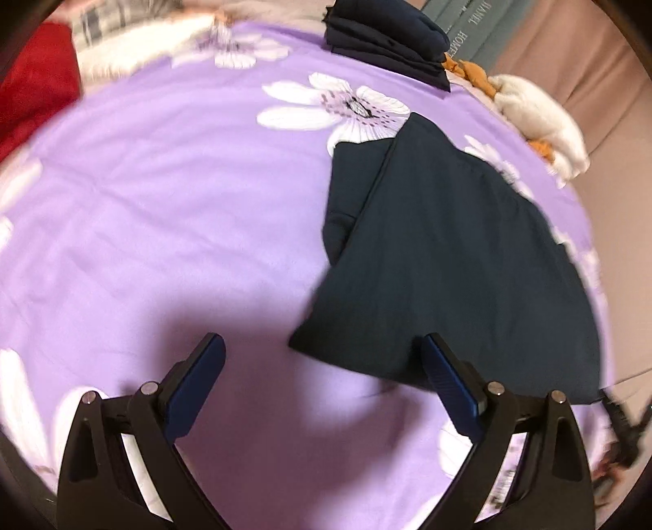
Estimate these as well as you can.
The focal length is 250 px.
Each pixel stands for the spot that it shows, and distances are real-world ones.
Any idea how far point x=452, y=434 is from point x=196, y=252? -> 0.199 m.
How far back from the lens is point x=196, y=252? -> 0.131 m.
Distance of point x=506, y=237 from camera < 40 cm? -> Yes.
